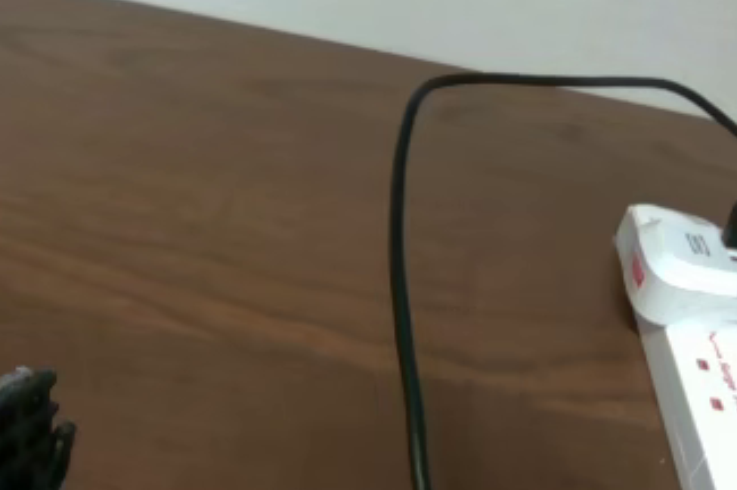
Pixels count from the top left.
**With col = 1 - int(2 * x / width), which index would the socket at (717, 409) get, column 1 or column 0?**
Column 0.

**A graduated filter darkens the photo progressively toward its top edge. Which of the charger at (404, 284) or the socket at (717, 409) gets darkened more?**
The charger.

**Sliding the socket at (717, 409) away from the charger at (404, 284)? Push it left or right, as the camera sees it?**
Right.

